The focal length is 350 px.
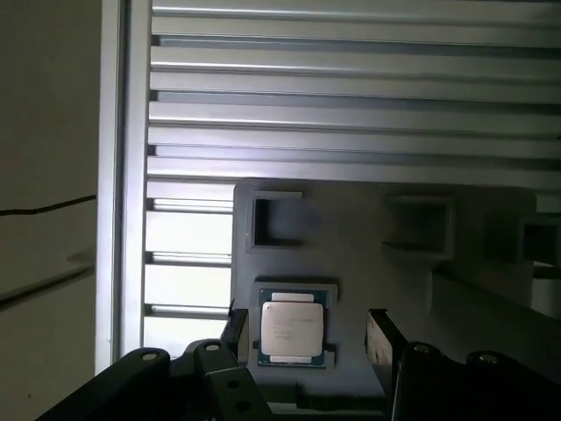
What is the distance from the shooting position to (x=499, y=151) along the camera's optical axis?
248 mm

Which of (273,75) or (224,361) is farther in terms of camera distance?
(273,75)

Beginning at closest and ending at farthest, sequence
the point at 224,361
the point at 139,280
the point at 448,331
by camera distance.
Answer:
1. the point at 224,361
2. the point at 448,331
3. the point at 139,280

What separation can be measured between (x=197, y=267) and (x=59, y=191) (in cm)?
102.6

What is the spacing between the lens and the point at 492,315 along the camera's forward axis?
17.6cm

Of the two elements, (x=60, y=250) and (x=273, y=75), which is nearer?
(x=273, y=75)

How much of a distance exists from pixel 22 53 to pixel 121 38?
3.634ft

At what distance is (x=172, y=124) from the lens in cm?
25.2

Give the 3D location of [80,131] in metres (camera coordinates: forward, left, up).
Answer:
(1.054, 0.618, 0.257)

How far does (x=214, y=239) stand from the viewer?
25.4 centimetres

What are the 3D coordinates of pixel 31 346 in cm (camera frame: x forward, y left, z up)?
(109.1, 79.7, -41.8)

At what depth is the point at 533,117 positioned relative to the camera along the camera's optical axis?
0.808 ft

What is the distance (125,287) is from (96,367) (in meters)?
0.07

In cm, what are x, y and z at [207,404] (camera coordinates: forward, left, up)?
(9.1, 2.0, -5.0)

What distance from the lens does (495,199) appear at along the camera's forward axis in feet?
0.81

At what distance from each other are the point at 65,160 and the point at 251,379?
1.19 metres

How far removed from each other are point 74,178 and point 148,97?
974mm

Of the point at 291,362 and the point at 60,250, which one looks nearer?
the point at 291,362

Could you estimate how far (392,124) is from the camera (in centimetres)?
24.8

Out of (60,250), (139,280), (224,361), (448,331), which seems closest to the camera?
(224,361)

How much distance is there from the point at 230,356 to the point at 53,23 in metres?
1.31

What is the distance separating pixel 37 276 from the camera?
107.5 centimetres

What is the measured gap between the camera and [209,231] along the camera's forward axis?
0.25 m
